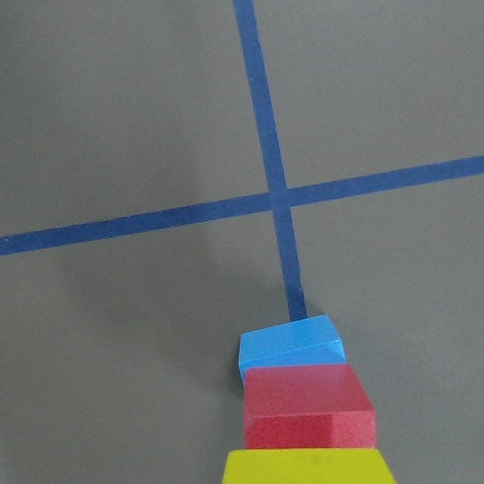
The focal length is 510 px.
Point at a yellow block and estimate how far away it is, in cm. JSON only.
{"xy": [312, 480], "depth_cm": 14.4}
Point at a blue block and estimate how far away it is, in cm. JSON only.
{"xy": [290, 345], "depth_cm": 24.6}
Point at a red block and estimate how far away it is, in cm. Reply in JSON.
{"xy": [307, 406], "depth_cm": 19.8}
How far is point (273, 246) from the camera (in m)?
0.279
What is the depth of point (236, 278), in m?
0.280
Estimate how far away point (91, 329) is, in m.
0.279
